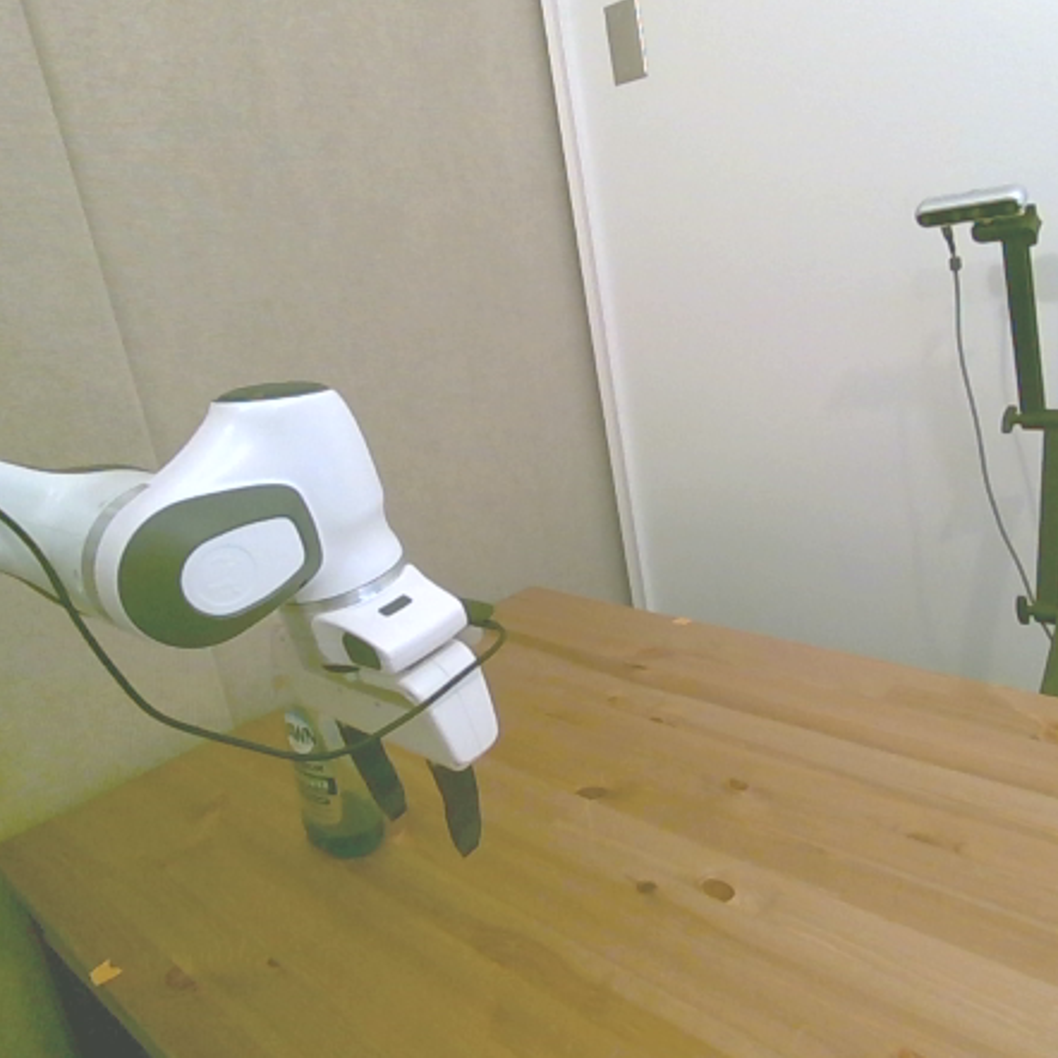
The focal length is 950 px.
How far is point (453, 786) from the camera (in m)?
0.648
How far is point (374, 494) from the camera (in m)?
0.606
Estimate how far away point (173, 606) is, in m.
0.505
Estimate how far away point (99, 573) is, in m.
0.517
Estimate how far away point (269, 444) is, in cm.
55.4
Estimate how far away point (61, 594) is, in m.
0.564
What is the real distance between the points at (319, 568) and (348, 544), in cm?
3.0
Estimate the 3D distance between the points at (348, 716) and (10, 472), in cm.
26.4
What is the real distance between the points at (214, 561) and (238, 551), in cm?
1.3
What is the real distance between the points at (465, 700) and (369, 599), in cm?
8.9
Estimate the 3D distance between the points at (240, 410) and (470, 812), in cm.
31.7
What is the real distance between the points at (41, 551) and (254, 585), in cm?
14.1
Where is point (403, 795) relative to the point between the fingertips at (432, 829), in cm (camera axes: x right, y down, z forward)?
-2.9, -1.7, 2.5
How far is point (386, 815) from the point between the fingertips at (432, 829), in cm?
4.2
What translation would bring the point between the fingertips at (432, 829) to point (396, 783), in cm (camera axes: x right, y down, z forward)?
-3.3, -2.8, 2.0
